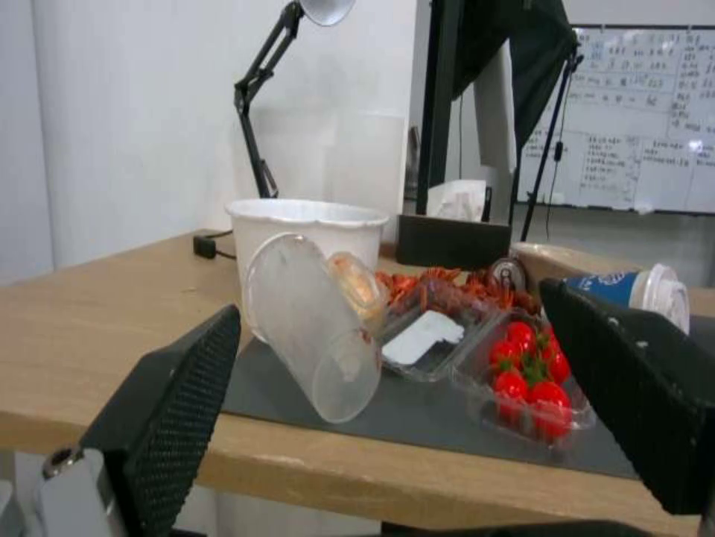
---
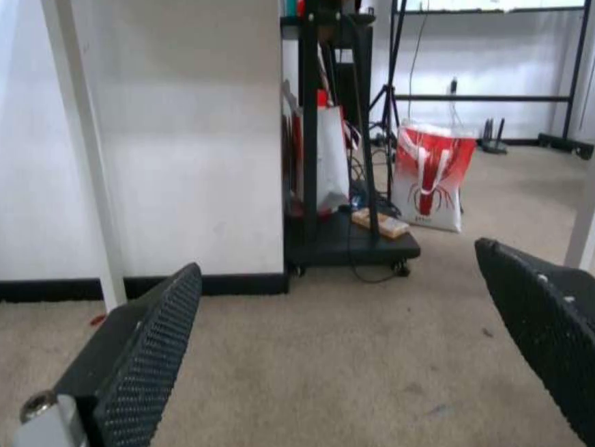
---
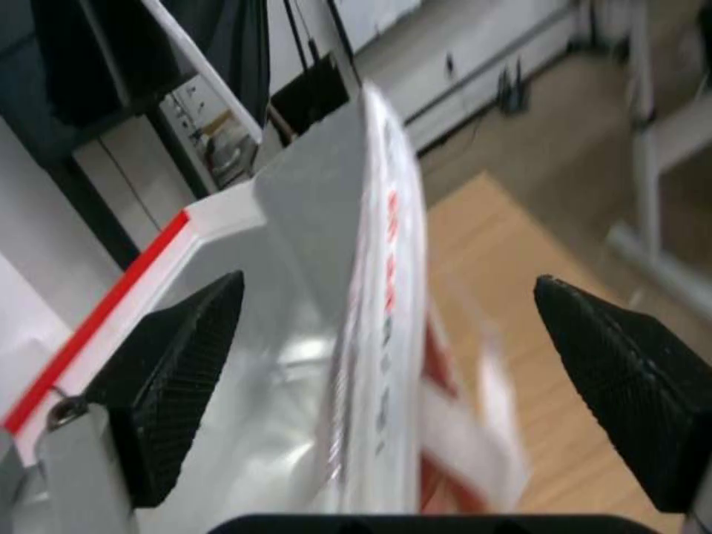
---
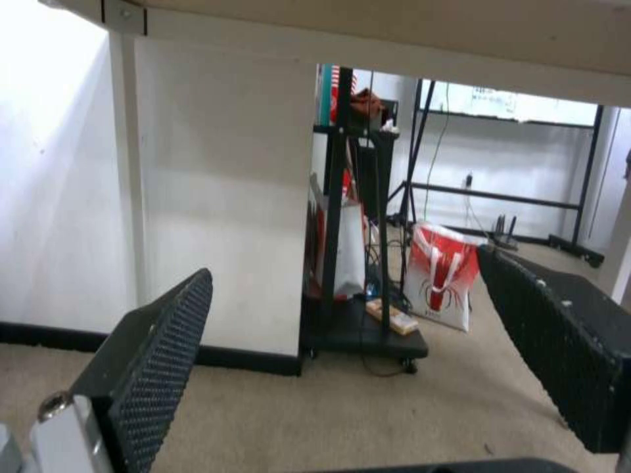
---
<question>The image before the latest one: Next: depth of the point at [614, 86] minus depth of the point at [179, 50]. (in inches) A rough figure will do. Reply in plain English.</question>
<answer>From the viewpoint, the point at [614, 86] is farther than the point at [179, 50] by approximately 36 in.</answer>
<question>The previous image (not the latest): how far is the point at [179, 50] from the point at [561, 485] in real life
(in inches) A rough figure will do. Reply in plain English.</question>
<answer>distance from the point at [561, 485] to the point at [179, 50] is roughly 46 in</answer>
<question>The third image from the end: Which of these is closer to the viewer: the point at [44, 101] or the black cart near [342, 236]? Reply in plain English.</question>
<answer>Weighing the point at [44, 101] against the black cart near [342, 236] for camera distance, the nearer is the point at [44, 101].</answer>
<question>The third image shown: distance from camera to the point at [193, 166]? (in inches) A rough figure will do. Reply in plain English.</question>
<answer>The distance from the camera to the point at [193, 166] is 48 in.</answer>
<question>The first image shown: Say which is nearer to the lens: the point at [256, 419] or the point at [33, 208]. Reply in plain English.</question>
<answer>Of the point at [256, 419] and the point at [33, 208], the lower depth value goes to the point at [256, 419].</answer>
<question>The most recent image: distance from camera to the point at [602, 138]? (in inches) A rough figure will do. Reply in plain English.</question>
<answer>The distance between the lens and the point at [602, 138] is 101 in.</answer>
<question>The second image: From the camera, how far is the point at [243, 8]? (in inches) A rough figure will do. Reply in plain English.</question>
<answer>Looking through the camera, the point at [243, 8] is about 30 in away.</answer>
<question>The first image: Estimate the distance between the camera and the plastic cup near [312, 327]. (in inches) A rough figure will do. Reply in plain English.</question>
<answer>The estimated depth of the plastic cup near [312, 327] from the camera is 10 in.</answer>
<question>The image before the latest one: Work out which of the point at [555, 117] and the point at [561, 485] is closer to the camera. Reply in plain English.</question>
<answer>Comparing how far the point at [555, 117] and the point at [561, 485] are from the camera, the nearer is the point at [561, 485].</answer>
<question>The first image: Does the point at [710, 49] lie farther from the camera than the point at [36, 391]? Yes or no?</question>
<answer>Yes.</answer>
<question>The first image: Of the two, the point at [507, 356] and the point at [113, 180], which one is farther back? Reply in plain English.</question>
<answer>Measured from the camera, the farther of the point at [507, 356] and the point at [113, 180] is the point at [113, 180].</answer>
